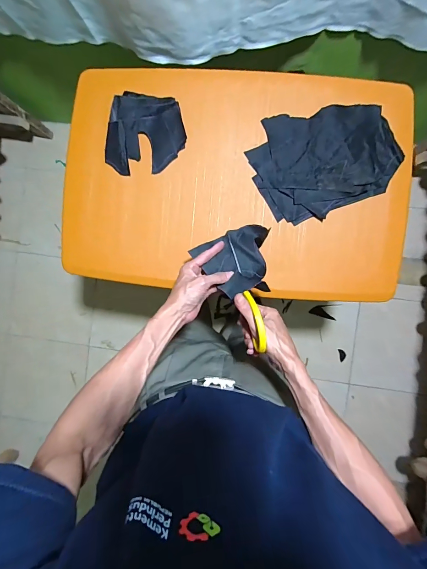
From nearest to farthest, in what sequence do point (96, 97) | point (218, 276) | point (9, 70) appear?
1. point (218, 276)
2. point (96, 97)
3. point (9, 70)

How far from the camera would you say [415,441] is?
1.47 m

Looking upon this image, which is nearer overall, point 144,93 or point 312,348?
point 144,93

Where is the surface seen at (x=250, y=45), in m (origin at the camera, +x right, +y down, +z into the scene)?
(0.093, -0.599, 0.724)

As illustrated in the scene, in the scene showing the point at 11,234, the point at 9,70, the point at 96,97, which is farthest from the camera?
the point at 11,234

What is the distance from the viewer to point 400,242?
2.154 feet

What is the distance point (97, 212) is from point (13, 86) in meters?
1.04

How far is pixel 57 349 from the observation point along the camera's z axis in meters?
1.63

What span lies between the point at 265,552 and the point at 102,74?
0.84m

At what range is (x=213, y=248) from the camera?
573 millimetres

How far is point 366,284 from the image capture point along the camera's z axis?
2.205 feet

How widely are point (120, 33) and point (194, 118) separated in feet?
1.04

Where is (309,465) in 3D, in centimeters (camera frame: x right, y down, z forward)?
(10.2, 19.1, 33.6)

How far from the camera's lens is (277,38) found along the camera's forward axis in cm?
70.8

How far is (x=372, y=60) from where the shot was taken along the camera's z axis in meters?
0.78

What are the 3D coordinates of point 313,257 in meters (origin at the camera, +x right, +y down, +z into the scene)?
(0.222, -0.061, 0.674)

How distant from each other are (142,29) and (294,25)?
353 millimetres

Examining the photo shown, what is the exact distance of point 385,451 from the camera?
1447 mm

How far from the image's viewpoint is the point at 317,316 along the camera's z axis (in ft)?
4.59

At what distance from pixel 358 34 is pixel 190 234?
25.67 inches

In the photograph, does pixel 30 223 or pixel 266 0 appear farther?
pixel 30 223

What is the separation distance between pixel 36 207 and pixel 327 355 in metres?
1.60

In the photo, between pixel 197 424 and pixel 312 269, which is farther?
pixel 312 269
